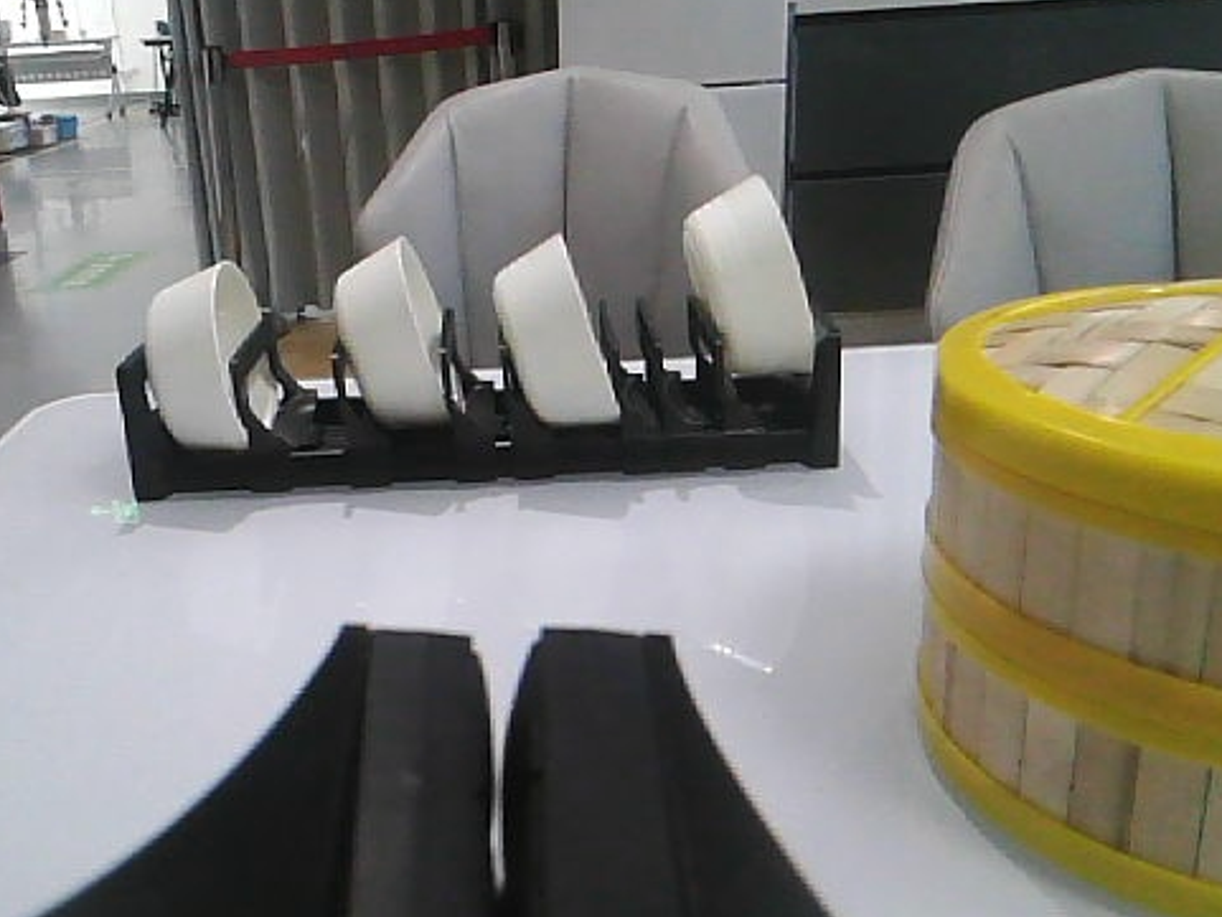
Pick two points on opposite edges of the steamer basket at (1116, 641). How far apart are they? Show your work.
Actual size ≈ 19.6 cm
Opposite edges: (1115, 288), (1115, 890)
Size in the image = 890 − 288 = 602 px
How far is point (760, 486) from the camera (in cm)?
68.6
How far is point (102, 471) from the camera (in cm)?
76.5
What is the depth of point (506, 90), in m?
1.560
